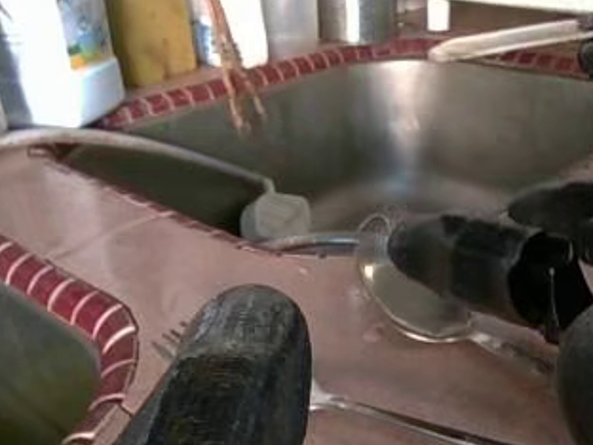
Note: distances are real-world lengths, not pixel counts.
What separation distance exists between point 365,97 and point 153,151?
240mm

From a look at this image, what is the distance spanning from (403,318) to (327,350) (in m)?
0.030

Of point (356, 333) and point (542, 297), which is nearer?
point (542, 297)

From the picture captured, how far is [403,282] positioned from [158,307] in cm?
10.1

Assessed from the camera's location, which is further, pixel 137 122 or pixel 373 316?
pixel 137 122

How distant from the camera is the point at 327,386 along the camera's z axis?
255 millimetres

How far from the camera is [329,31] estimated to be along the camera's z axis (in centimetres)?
74.9

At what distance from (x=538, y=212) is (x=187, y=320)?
149mm

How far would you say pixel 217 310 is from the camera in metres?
0.097

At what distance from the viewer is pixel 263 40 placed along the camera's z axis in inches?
26.72

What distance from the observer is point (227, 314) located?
0.095 meters

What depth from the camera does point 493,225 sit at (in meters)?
0.226

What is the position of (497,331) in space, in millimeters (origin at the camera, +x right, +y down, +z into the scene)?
(73, 40, 272)

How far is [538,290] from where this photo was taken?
0.210 metres

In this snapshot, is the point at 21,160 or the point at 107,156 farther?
the point at 107,156

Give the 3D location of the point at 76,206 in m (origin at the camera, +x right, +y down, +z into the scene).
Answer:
(-0.115, -0.008, 0.424)

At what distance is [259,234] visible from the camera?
638 mm

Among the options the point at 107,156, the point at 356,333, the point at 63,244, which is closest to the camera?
the point at 356,333

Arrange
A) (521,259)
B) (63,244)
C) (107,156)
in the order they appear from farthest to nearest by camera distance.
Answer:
(107,156) → (63,244) → (521,259)

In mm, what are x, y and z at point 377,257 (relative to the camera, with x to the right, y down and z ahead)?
(31, 13, 287)

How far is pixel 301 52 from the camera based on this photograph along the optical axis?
719mm

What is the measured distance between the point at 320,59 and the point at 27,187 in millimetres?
340

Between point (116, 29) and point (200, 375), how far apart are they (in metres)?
0.585
